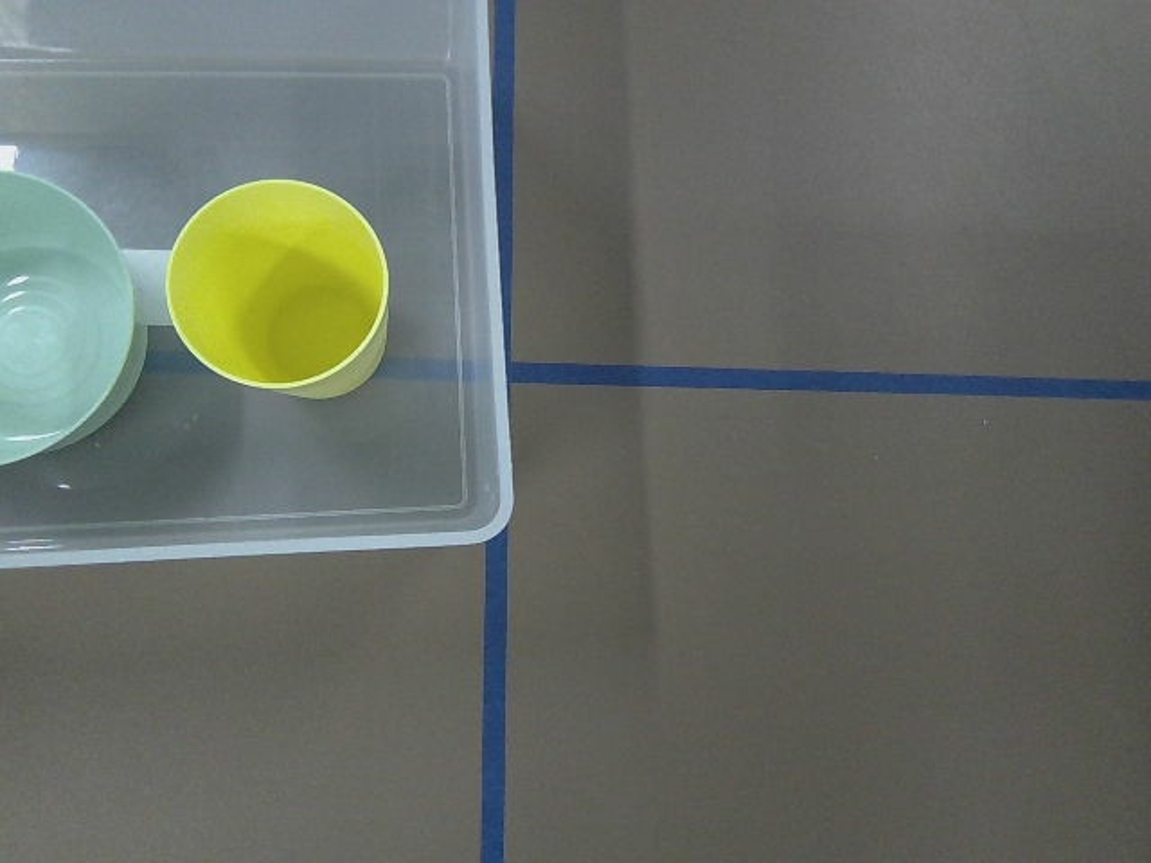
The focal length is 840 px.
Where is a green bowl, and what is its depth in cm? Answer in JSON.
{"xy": [53, 344], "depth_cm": 36.3}
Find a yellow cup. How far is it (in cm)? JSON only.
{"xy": [279, 288], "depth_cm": 36.7}
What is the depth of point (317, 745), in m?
0.357
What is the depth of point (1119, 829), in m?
0.394
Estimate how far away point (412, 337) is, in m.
0.385
